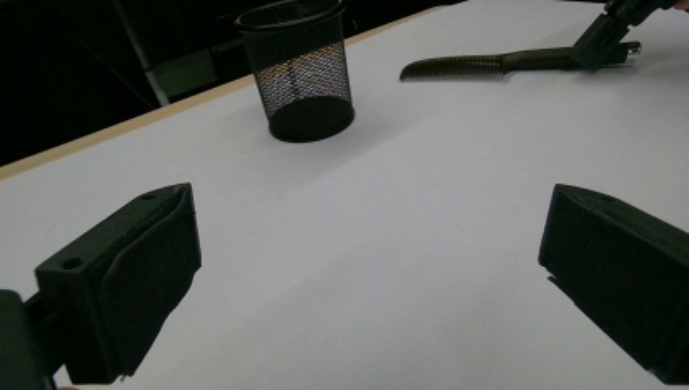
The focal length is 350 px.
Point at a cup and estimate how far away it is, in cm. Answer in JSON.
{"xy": [290, 30], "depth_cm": 25.6}
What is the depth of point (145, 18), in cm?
137.1
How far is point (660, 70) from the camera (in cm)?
33.7
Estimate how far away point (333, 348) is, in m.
0.162
